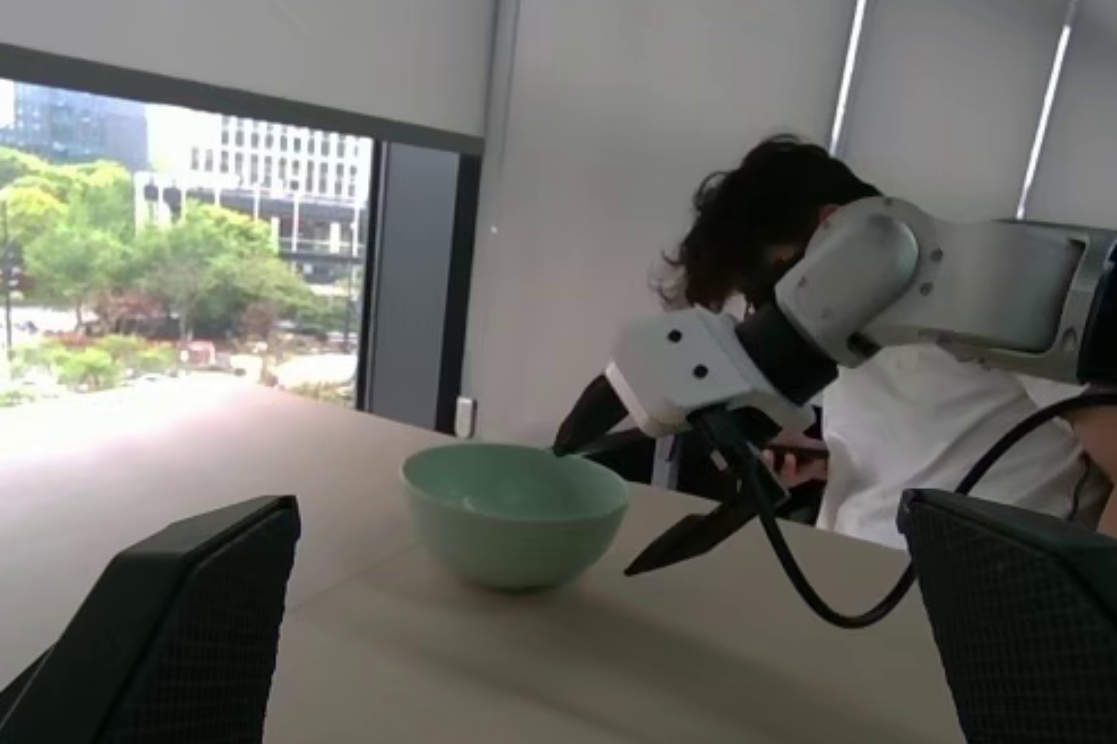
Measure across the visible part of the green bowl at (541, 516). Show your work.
True span: about 11.3 cm
Edges: (412, 516), (622, 516)
Span in pixels = 622 - 412 = 210 px
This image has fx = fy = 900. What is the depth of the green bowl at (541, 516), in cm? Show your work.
Depth = focal length * true span / span in pixels = 900 * 11.3 / 210 = 48.4 cm
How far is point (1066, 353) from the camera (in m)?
0.313
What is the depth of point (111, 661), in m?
0.064
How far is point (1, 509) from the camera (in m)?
0.518
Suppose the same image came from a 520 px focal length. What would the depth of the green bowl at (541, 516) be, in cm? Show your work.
Depth = focal length * true span / span in pixels = 520 * 11.3 / 210 = 28.0 cm
